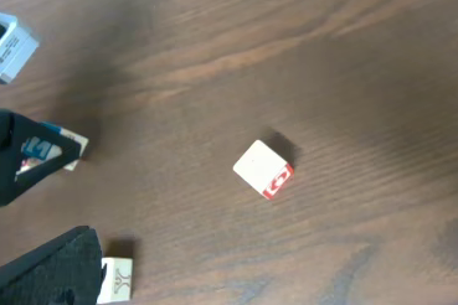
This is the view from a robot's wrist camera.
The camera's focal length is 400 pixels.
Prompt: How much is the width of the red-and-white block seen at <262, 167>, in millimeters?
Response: 38 mm

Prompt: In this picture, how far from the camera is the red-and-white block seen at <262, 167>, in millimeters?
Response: 300 mm

